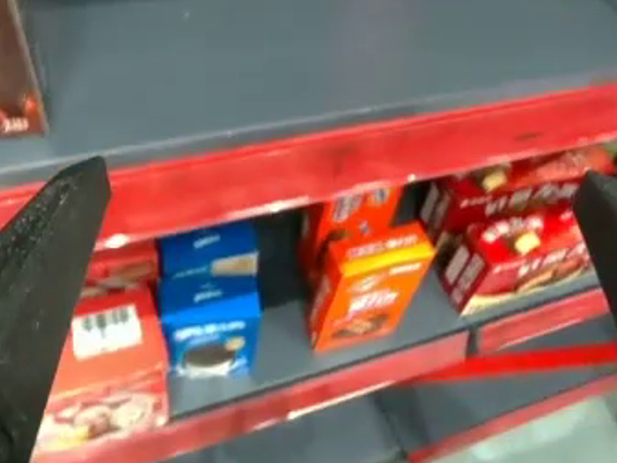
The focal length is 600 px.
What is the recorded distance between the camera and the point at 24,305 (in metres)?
0.09

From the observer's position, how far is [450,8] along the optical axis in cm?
42.4

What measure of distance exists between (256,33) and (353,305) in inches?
13.54

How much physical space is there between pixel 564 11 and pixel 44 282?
1.462ft

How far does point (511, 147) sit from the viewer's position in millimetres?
390

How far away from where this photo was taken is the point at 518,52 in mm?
405

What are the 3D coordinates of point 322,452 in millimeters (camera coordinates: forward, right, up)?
(1036, 22, -370)

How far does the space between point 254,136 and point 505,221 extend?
48.1cm

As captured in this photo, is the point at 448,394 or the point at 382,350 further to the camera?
the point at 448,394

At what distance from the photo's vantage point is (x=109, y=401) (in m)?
0.54

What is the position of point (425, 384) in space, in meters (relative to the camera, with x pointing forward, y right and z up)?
(1.120, 0.209, -0.277)

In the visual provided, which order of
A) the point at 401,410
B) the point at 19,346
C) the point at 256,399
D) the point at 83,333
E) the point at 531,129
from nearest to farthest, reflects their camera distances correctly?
the point at 19,346 → the point at 531,129 → the point at 83,333 → the point at 256,399 → the point at 401,410

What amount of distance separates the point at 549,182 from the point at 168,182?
604mm

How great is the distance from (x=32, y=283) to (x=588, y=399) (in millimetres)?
1336

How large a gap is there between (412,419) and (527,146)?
793 mm

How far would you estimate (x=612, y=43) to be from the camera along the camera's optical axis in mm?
428

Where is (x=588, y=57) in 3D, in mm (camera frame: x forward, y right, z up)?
(414, 187, 116)

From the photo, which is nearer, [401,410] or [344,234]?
[344,234]

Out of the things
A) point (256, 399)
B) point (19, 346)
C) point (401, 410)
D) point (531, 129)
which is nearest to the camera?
point (19, 346)

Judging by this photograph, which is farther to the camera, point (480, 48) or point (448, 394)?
point (448, 394)

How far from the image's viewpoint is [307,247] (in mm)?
740

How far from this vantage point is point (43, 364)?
0.10 metres

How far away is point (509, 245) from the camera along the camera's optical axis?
0.71 metres
